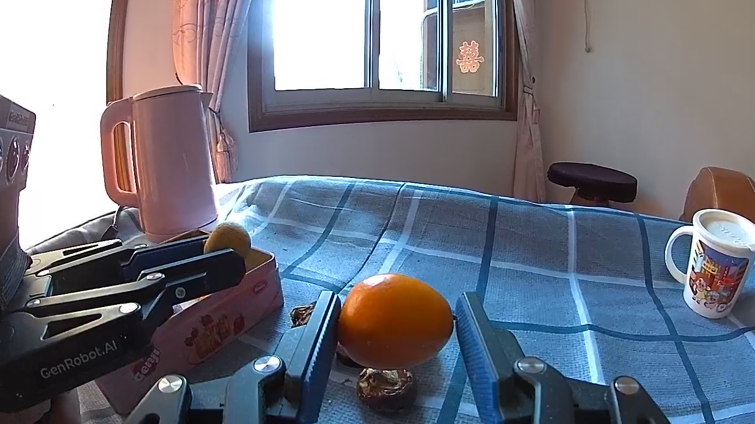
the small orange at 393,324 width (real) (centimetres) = 3.9
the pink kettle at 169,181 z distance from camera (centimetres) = 40.7
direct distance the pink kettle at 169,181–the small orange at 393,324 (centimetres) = 45.7
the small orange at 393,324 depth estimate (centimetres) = 10.2
